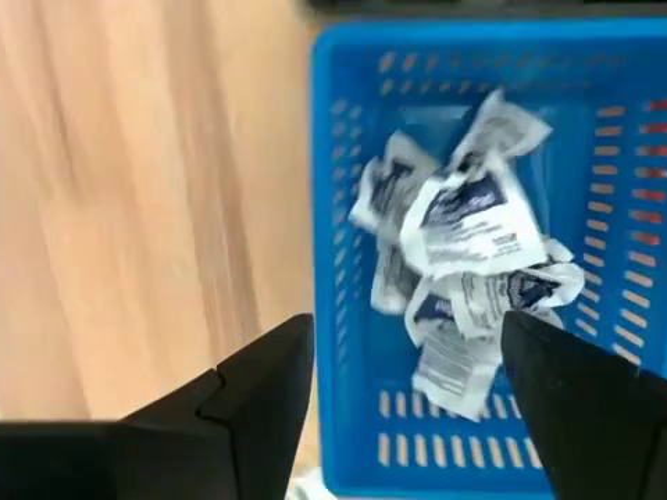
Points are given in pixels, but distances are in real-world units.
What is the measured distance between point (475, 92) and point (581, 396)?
12.1 cm

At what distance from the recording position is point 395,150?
0.170 meters

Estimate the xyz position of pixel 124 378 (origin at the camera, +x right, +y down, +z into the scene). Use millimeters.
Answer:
(-98, 61, 218)

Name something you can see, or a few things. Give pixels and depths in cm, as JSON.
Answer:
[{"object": "blue tray", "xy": [342, 207], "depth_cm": 15.0}]

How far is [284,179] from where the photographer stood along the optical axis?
0.188m

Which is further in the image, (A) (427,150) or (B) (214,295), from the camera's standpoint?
(B) (214,295)

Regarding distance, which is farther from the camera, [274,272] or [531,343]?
[274,272]

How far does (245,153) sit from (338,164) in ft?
0.197

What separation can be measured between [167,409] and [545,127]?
0.163 meters

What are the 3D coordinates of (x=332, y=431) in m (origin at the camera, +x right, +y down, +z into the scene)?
(0.000, 0.060, 0.148)

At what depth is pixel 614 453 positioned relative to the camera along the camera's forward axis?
0.063m

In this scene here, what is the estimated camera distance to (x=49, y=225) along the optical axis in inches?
8.08

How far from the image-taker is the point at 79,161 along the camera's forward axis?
0.197m

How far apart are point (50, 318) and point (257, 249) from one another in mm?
105

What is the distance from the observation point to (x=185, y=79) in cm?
18.4

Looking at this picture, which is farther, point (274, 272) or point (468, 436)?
point (274, 272)

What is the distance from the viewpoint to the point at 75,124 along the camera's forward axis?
0.636 feet

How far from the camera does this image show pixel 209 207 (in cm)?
19.5
